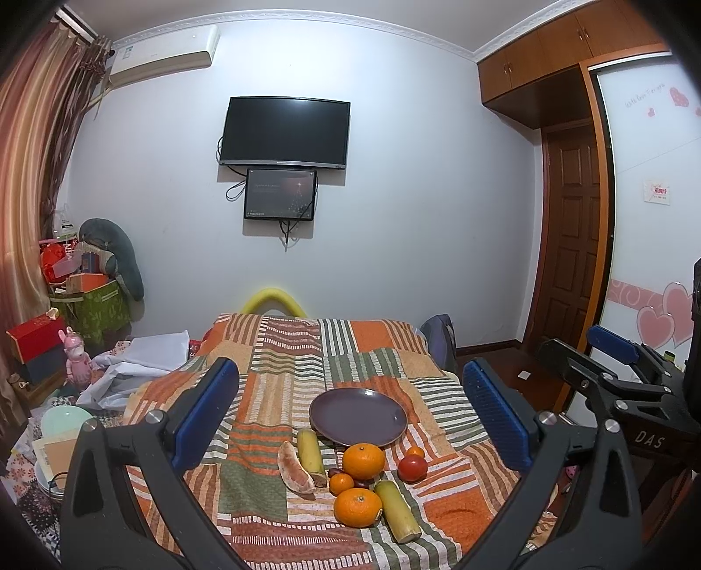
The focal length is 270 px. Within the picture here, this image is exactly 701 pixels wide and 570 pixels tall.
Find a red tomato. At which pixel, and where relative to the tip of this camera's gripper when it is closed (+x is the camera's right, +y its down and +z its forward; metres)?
(413, 468), offset (0.098, 0.257, 0.212)

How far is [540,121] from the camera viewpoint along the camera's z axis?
5.025 feet

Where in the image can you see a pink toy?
[79,364]

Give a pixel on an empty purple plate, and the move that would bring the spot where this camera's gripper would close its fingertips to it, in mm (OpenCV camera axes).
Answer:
(358, 417), offset (15, 237, 368)

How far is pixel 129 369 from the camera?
575 mm

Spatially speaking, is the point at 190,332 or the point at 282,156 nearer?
the point at 282,156

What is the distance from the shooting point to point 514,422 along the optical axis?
6.8 cm

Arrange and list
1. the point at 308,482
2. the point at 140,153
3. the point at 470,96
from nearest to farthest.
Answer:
the point at 308,482 < the point at 140,153 < the point at 470,96

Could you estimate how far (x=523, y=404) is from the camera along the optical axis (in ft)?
0.24

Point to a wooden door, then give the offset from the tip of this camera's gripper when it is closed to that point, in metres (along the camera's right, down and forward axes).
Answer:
(570, 246), offset (1.700, -0.319, 1.439)

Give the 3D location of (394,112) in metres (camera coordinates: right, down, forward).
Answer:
(0.284, -1.110, 1.492)

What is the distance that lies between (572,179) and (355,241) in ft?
5.91

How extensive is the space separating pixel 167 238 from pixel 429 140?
179.6 centimetres

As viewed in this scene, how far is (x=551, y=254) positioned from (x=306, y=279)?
1.93 meters

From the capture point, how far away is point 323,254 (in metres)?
1.60

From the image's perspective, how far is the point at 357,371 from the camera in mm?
690

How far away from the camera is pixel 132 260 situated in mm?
1225

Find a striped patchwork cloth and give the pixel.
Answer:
[394,364]

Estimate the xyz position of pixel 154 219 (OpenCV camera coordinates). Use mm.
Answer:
(-1201, -390, 1295)

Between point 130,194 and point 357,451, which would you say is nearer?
point 357,451

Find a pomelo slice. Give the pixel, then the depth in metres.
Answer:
[294,469], 0.323 metres

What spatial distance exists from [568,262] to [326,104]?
6.761ft

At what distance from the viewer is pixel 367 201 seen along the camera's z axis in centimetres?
158.4
